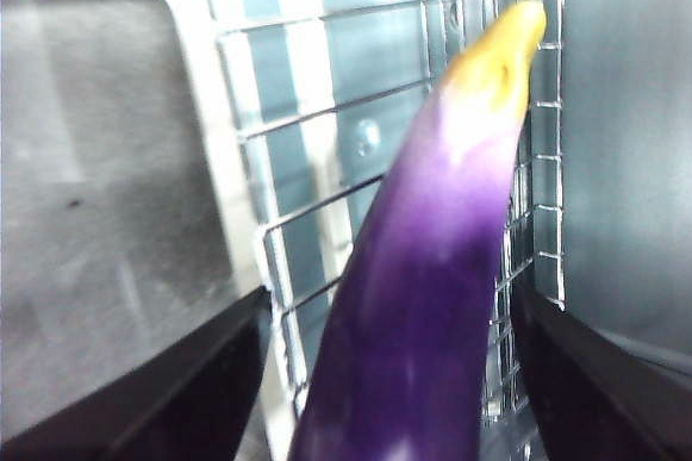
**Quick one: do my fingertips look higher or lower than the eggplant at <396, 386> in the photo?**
In the photo, the fingertips appear higher than the eggplant at <396, 386>.

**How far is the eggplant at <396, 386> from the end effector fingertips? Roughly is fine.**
Around 3 centimetres to the eggplant at <396, 386>.

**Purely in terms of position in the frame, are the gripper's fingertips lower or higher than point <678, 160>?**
The gripper's fingertips are lower in the frame.

